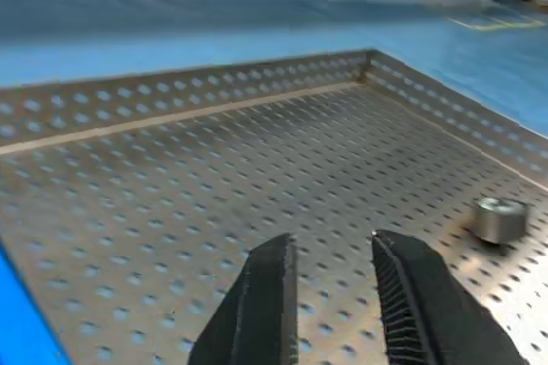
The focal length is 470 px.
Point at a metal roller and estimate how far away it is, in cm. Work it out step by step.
Position in the image: (500, 218)
Opposite edges: (473, 218), (526, 223)
Apparent size = √((526 - 473)² + (223 - 218)²) = 53 px
True size ≈ 3.5 cm
Distance = focal length × true size / apparent size = 470 × 3.5 / 53 = 31.0 cm
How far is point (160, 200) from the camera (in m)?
0.278
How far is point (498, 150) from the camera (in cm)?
43.1
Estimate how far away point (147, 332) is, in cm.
20.4
